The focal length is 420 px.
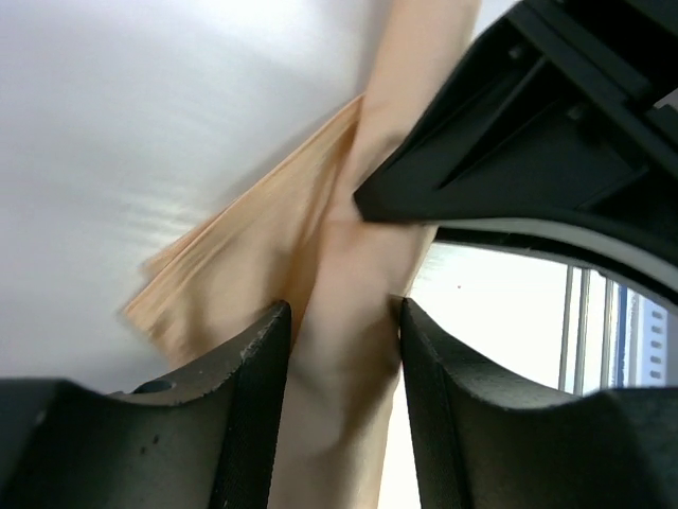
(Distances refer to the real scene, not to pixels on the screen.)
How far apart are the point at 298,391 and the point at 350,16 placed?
15.6cm

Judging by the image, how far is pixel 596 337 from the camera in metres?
0.265

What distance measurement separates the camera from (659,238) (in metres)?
0.086

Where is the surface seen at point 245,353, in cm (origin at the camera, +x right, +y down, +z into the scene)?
(-2.3, 2.3, 9.7)

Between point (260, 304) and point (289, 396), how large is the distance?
1.30 inches

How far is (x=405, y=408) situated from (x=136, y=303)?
117 mm

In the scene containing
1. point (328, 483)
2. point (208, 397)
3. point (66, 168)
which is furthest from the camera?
point (328, 483)

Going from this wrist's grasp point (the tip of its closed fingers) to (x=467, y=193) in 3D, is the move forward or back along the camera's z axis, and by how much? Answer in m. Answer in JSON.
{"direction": "back", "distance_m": 0.022}

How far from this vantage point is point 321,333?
5.66 inches

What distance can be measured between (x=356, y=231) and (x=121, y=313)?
83 millimetres

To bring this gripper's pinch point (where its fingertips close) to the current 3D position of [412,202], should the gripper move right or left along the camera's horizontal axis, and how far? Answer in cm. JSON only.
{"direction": "right", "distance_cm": 2.4}

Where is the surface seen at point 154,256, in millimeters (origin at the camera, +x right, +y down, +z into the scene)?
(-60, 0, 131)

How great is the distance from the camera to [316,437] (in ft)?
0.463

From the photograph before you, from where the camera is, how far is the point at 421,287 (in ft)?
0.623

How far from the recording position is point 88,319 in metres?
0.120

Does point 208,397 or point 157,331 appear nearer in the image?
point 208,397

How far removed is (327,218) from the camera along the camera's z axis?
0.159 meters

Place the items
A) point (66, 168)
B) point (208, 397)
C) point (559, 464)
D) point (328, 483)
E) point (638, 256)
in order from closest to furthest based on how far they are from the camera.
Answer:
1. point (559, 464)
2. point (208, 397)
3. point (638, 256)
4. point (66, 168)
5. point (328, 483)

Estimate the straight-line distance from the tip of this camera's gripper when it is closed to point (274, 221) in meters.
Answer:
0.039

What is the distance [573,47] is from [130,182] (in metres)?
0.130

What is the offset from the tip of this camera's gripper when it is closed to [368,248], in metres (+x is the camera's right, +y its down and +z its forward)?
(0.010, -0.021, 0.002)

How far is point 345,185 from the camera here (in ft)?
0.530

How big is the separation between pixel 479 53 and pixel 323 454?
0.139 metres

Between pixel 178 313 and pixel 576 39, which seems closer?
pixel 576 39

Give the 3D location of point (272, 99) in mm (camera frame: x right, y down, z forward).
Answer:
(-27, -59, 157)

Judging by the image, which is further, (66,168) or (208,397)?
(66,168)

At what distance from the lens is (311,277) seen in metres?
0.154
